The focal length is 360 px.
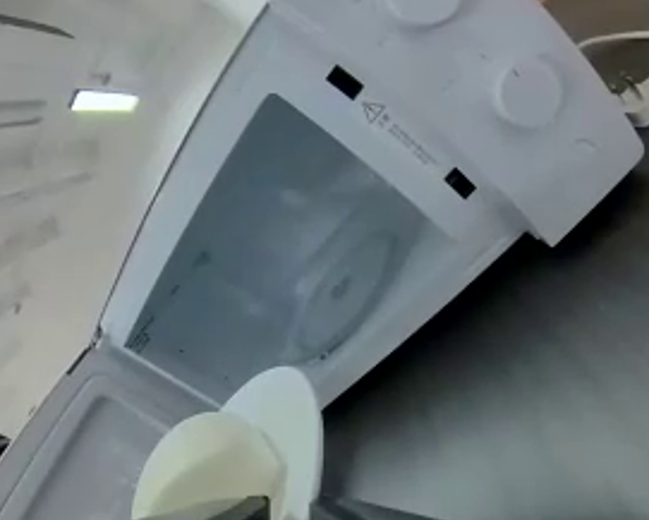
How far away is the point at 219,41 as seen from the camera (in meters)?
3.97

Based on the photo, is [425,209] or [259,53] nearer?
[259,53]

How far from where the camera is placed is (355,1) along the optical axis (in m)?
0.18

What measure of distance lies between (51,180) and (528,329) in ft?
16.59

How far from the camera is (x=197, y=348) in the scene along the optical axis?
40.3 centimetres

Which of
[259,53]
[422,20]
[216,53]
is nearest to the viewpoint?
[422,20]

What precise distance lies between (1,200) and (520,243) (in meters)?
4.49

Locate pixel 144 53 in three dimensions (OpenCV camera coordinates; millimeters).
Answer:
(-1999, -2451, 3702)

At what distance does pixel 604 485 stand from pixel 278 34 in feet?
0.99

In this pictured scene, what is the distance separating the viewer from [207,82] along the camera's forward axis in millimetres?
4137

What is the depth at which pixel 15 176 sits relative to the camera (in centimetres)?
305.7

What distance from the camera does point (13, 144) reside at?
2793 mm

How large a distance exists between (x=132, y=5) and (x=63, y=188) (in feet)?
8.11

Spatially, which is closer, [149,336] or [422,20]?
[422,20]

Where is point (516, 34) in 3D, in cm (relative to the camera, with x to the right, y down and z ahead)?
(10.7, -12.8, 18.1)

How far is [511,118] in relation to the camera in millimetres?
188

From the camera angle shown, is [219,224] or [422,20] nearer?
[422,20]

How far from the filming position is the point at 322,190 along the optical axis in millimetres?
532

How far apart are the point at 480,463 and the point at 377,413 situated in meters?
0.12

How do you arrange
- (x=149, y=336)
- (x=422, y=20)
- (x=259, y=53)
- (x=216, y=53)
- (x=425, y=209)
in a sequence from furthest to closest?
(x=216, y=53) > (x=149, y=336) > (x=425, y=209) > (x=259, y=53) > (x=422, y=20)

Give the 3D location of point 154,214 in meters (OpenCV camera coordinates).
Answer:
(-0.133, -0.039, 0.269)

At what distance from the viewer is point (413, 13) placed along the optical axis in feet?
0.57

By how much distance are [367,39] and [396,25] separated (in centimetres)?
1.7
